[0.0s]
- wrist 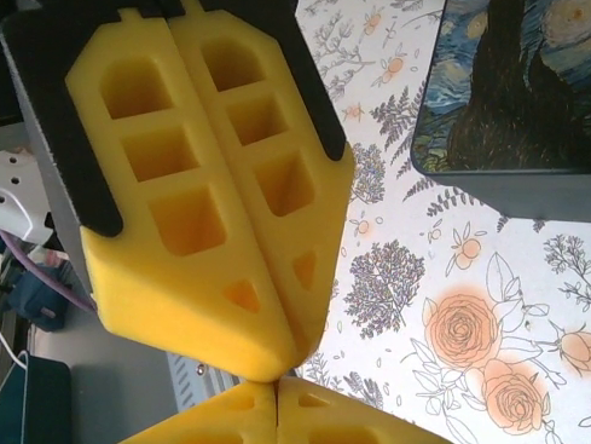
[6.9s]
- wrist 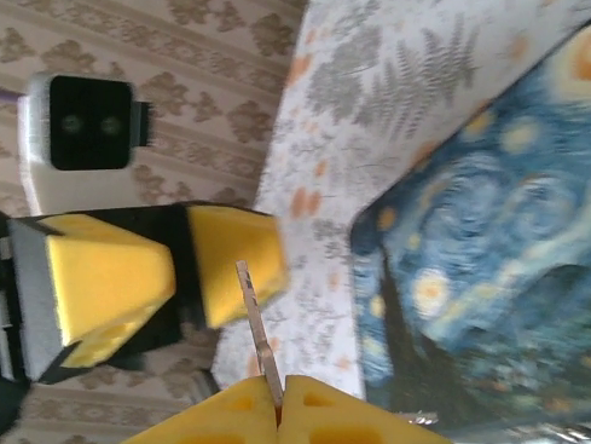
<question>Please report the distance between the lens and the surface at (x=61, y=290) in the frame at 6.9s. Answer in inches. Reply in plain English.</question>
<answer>Its depth is about 5.4 inches.</answer>
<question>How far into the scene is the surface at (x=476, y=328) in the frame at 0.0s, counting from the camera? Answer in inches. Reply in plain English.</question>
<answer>I'd say 9.7 inches.</answer>
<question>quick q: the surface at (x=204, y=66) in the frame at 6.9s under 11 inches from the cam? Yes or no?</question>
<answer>No</answer>
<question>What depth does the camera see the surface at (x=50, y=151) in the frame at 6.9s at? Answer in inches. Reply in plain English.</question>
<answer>Close to 7.7 inches.</answer>
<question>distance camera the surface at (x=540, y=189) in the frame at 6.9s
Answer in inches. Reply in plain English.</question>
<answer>I'd say 7.0 inches.</answer>
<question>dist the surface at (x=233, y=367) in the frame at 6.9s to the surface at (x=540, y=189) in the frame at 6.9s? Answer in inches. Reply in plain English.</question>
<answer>Somewhere around 20.5 inches.</answer>
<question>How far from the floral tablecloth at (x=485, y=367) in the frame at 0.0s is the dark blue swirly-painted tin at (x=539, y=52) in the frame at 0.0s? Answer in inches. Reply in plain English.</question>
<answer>Roughly 5.8 inches.</answer>
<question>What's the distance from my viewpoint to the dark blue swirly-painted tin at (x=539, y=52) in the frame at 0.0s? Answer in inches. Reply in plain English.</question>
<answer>It's roughly 7.0 inches from the lens.</answer>
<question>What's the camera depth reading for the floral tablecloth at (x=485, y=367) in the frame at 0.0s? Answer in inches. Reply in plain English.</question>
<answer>About 9.3 inches from the camera.</answer>
